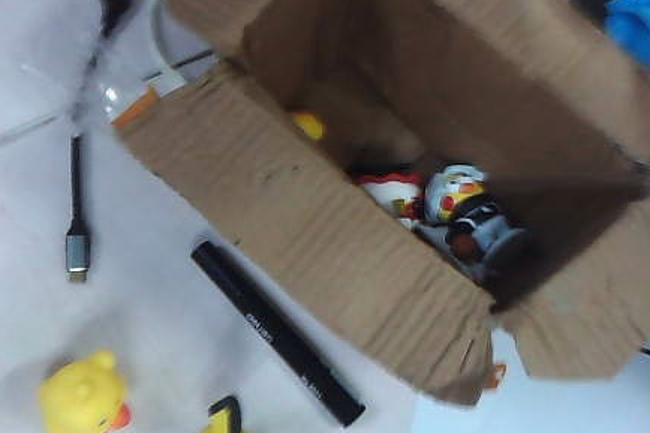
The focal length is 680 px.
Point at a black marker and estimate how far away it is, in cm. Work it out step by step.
Location: (276, 330)
Opposite edges: (200, 246), (355, 418)
Apparent span = √((355 - 200)² + (418 - 246)²) = 232 px
Actual span ≈ 13.8 cm
Distance from the camera = focal length × actual span / apparent span = 680 × 13.8 / 232 = 40.4 cm
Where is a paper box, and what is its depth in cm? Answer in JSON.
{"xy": [322, 246], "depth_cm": 31.2}
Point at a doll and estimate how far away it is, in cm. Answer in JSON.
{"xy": [472, 226], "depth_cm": 39.7}
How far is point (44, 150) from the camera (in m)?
0.408
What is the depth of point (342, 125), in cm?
44.3
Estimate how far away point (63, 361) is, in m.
0.373
